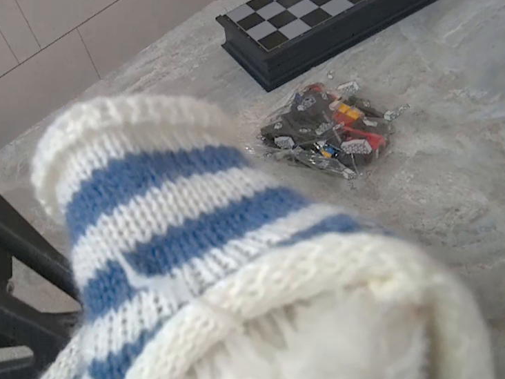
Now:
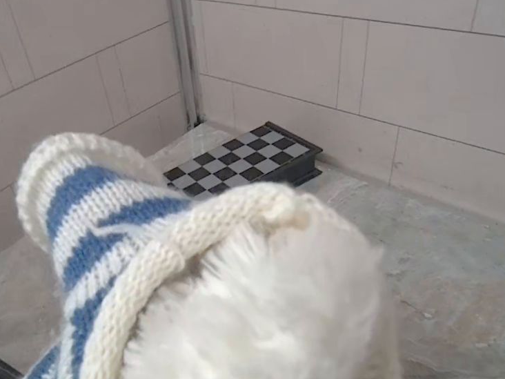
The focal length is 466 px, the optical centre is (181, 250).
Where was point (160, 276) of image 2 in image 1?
moved
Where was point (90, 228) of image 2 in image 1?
moved
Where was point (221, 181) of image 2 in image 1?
[317, 6]
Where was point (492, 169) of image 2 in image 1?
out of view
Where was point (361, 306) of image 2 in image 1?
moved
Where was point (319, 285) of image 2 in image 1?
moved
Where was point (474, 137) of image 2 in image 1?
out of view
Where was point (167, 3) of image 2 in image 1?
out of view
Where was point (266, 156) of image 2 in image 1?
out of view
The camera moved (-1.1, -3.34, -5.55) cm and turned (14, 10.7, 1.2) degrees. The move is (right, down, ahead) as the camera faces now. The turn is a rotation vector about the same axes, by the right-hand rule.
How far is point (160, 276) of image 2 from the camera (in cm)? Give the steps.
Same point in image 1: it moved, so can't triangulate
Depth: about 9.6 cm
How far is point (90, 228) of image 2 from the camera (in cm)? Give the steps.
Same point in image 1: it moved, so can't triangulate
Depth: about 11.7 cm
